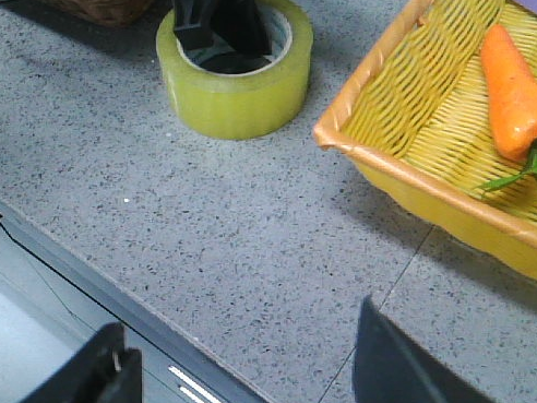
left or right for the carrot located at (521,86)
Looks like right.
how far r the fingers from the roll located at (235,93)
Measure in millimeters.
About 265 mm.
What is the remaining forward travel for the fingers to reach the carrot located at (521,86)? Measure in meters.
Estimated 0.252 m.
